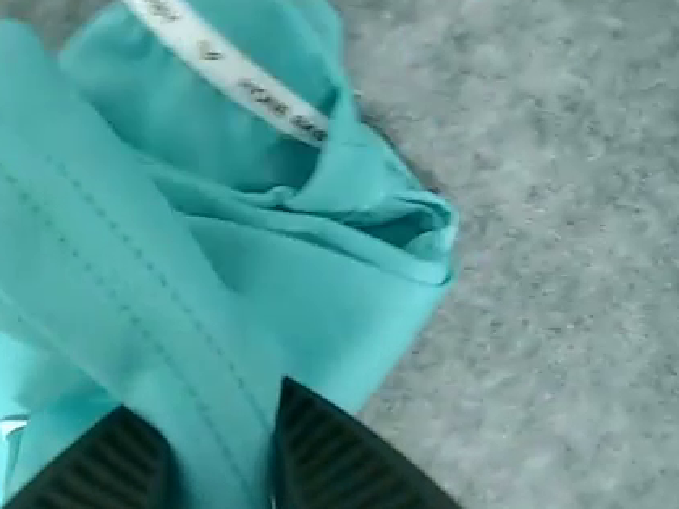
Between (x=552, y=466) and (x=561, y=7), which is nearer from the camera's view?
(x=561, y=7)

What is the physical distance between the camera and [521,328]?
0.208 m

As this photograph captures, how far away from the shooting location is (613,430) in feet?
0.704

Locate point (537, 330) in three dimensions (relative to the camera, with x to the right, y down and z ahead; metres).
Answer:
(0.055, 0.021, 0.209)

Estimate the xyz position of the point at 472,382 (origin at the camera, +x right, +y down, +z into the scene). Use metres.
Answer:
(0.037, 0.036, 0.210)

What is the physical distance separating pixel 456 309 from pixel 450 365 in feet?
0.054

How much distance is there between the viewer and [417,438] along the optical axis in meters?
0.212

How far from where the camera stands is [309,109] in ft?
0.532

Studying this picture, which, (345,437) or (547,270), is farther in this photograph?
(547,270)

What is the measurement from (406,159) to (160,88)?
0.070m

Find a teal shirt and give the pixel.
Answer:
(164,191)

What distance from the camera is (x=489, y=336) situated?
8.20 inches

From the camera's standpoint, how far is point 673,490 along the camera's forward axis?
21.9 cm

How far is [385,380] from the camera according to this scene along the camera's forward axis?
0.685ft

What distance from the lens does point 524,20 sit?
0.194 metres

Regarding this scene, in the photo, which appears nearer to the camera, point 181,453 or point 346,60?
point 181,453

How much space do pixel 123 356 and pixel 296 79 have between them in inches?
3.02
